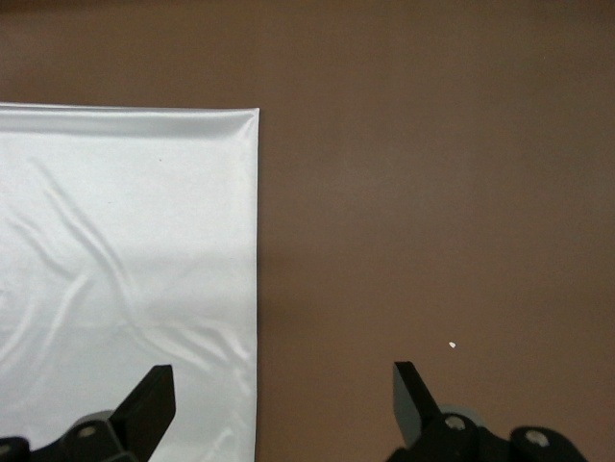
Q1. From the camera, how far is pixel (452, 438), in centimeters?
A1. roughly 9.7 cm

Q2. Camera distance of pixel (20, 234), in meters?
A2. roughly 0.560 m

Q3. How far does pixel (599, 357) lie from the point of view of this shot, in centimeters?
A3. roughly 57.4 cm

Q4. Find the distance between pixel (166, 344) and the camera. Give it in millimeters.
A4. roughly 569 mm

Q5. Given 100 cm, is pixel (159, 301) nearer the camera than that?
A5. yes

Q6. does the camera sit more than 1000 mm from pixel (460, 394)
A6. no

